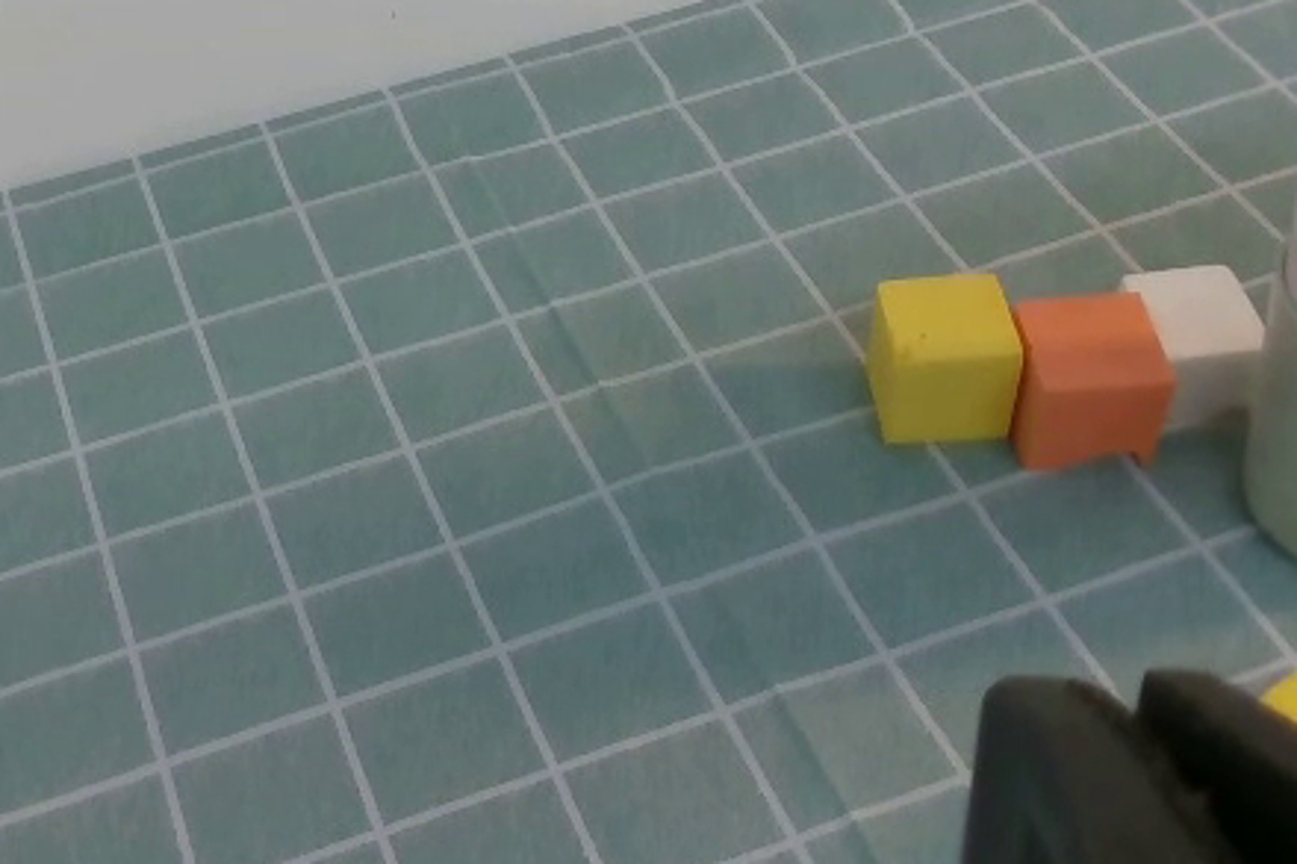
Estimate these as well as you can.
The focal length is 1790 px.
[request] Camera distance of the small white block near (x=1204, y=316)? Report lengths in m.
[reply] 0.523 m
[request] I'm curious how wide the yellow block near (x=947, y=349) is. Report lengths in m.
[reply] 0.042 m
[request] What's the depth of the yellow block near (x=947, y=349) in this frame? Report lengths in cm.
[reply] 51.2 cm
